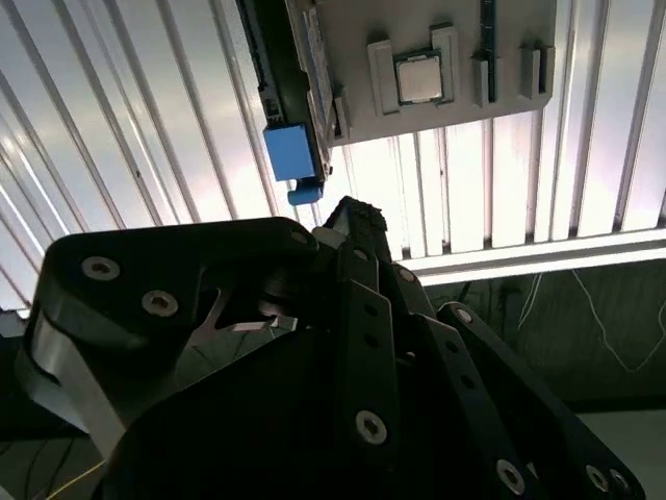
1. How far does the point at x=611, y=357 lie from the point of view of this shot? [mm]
Approx. 1570 millimetres
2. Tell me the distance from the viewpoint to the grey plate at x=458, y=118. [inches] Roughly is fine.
Approx. 13 inches
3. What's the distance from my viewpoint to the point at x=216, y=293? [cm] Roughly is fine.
Approx. 10 centimetres
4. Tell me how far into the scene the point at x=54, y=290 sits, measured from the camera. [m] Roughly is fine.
Approx. 0.07 metres
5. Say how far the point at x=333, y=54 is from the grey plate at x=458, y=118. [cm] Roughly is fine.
Approx. 11 centimetres
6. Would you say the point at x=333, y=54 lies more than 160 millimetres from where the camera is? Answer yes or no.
Yes
